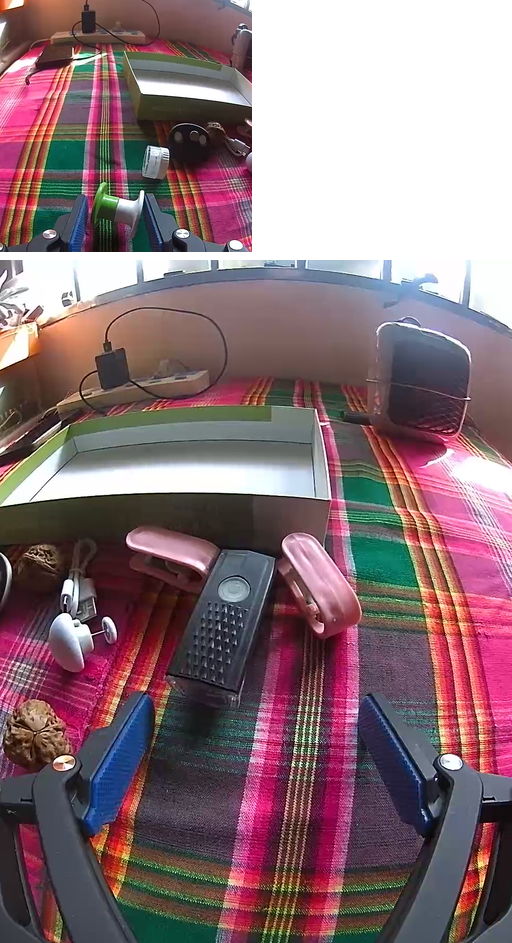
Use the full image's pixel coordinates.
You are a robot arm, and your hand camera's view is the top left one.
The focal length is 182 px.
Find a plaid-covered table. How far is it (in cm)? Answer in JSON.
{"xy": [26, 159], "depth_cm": 16.6}
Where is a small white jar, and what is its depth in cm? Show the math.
Pixel: (155, 161)
Edges: (153, 178), (158, 146)
Span in the image = √((158 - 153)² + (178 - 146)²) = 32 px
True span ≈ 2.6 cm
Distance = focal length · true span / span in the image = 182 · 2.6 / 32 = 14.8 cm
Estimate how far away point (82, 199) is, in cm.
10.7
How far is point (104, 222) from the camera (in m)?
0.13
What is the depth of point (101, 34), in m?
0.41
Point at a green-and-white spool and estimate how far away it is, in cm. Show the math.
Pixel: (116, 210)
Edges: (93, 204), (140, 215)
Span in the image = √((140 - 93)² + (215 - 204)²) = 48 px
True span ≈ 3.1 cm
Distance = focal length · true span / span in the image = 182 · 3.1 / 48 = 11.8 cm
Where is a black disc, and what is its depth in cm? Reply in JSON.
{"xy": [191, 141], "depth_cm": 16.5}
